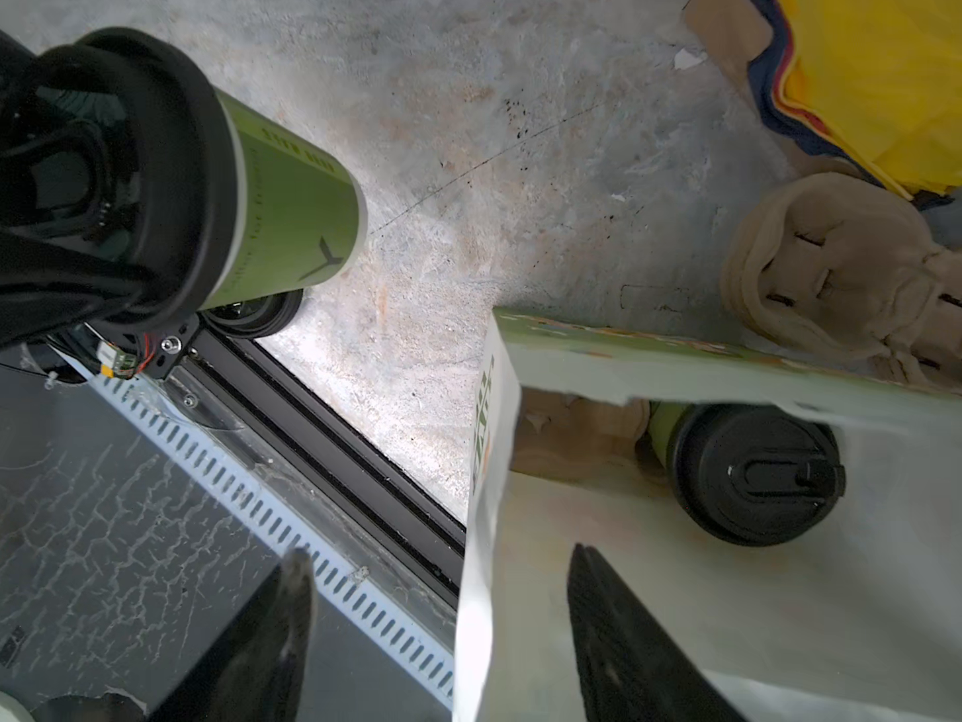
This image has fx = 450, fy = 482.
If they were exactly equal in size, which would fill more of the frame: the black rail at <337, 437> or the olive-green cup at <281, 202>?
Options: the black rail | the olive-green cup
the olive-green cup
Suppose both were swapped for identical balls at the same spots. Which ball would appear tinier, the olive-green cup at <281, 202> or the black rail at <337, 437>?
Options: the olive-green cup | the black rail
the black rail
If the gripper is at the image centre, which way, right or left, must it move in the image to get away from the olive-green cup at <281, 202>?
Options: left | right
right
